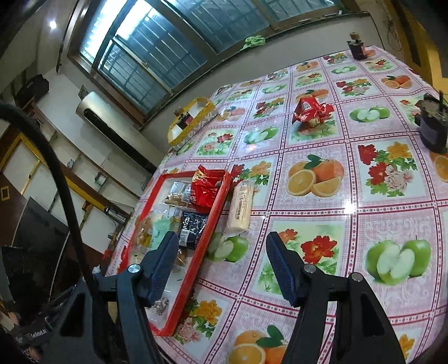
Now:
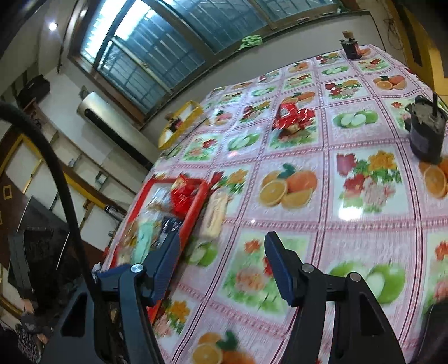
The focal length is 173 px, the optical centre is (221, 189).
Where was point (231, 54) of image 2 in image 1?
[234, 54]
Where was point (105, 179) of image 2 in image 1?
[105, 180]
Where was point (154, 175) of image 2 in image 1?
[165, 171]
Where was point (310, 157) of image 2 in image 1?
[333, 148]
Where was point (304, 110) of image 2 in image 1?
[324, 104]
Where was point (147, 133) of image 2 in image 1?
[147, 133]
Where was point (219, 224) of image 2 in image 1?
[248, 216]
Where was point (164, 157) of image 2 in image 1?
[174, 153]
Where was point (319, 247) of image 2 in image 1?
[355, 230]
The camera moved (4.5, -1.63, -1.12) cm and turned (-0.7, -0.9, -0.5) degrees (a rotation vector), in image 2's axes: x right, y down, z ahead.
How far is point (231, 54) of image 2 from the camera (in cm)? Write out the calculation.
In image 1: (234, 54)
Lens distortion: too large to triangulate
Estimated depth ≈ 101.4 cm
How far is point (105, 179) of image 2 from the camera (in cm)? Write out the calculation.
In image 1: (105, 180)
Lens distortion: too large to triangulate
Estimated depth ≈ 177.5 cm
